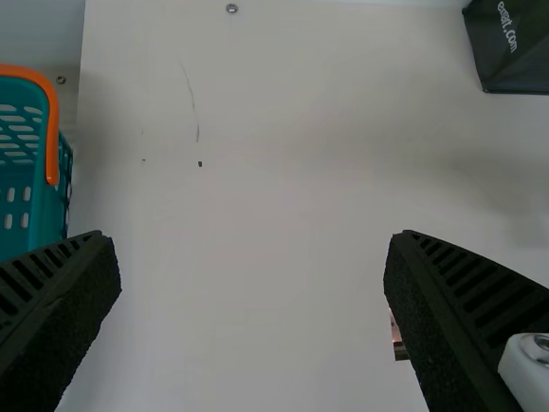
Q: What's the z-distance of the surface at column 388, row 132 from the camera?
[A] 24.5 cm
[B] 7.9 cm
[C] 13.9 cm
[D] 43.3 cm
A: D
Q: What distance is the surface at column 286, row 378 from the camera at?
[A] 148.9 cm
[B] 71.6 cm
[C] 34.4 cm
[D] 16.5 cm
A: C
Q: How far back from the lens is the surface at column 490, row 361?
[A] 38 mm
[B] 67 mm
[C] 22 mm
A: B
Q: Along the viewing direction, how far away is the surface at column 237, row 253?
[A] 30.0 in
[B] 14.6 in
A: B
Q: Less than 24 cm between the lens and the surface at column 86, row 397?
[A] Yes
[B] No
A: B
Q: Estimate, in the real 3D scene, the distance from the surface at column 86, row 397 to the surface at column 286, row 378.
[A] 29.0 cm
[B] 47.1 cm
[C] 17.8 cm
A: C
